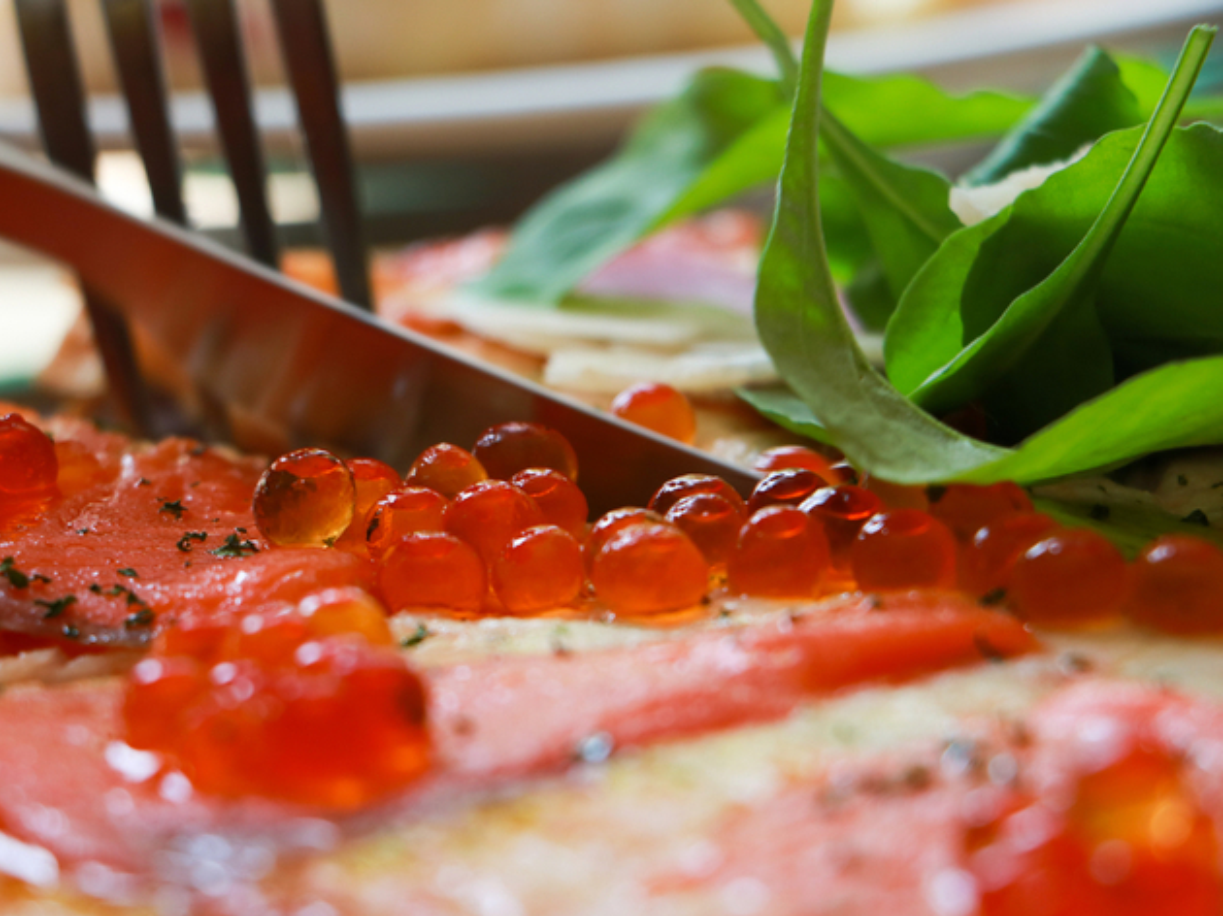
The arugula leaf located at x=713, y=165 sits 15.9 centimetres from the camera.
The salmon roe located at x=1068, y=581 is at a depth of 9.6 centimetres.
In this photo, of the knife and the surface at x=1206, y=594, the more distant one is the knife.
